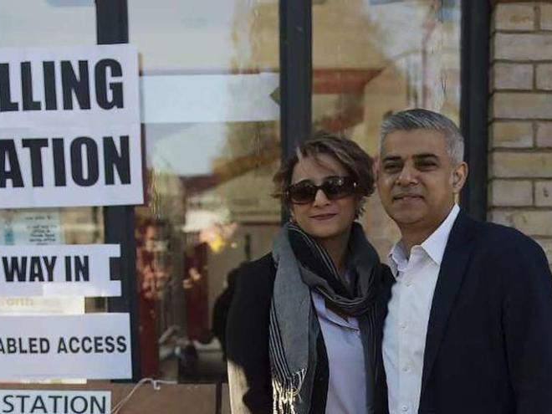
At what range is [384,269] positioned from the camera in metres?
1.71

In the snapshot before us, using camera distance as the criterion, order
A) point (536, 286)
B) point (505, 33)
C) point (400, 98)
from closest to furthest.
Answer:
point (536, 286)
point (505, 33)
point (400, 98)

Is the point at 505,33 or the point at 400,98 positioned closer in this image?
the point at 505,33

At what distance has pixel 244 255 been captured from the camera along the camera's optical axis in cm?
305

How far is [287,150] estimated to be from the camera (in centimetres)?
247

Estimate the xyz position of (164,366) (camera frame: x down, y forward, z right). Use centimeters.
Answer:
(79, 283, -55)

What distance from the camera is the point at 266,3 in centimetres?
251

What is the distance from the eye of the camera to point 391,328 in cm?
149

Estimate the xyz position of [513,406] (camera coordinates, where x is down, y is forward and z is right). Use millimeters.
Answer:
(450, 1335, 532)

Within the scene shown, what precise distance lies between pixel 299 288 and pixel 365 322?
0.69 feet

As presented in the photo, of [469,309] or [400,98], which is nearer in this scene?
[469,309]

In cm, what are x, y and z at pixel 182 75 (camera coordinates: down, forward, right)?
(-60, 263, -43)

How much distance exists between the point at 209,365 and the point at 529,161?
1743mm

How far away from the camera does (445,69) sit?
2.53m

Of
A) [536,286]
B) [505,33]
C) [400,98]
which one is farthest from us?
[400,98]

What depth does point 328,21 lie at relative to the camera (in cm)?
253

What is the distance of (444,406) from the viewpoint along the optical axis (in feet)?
4.43

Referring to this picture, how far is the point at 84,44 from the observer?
239 cm

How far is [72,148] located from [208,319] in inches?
48.2

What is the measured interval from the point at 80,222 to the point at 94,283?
298 mm

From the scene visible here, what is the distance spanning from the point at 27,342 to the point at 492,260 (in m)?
1.91

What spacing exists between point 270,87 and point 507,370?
1.61 m
